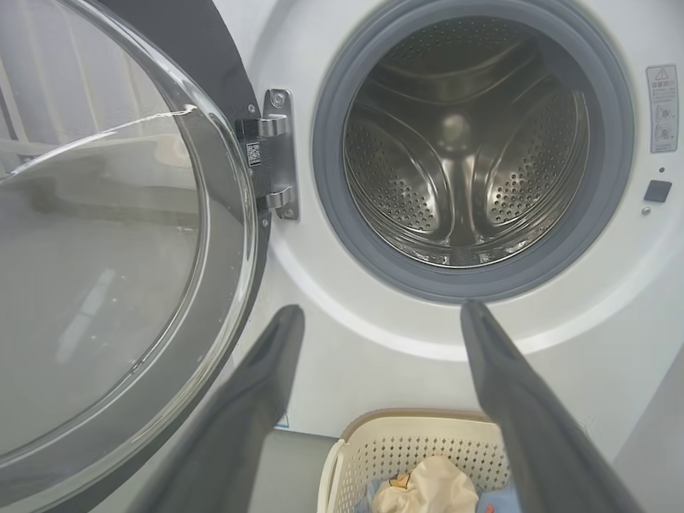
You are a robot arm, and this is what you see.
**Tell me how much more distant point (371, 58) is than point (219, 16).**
About 5.3 centimetres.

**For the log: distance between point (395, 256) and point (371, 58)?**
About 22.0 centimetres.

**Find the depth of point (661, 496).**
About 48.5 centimetres.

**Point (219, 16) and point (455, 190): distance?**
About 51.9 centimetres.

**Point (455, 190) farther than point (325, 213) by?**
About 26.5 centimetres.

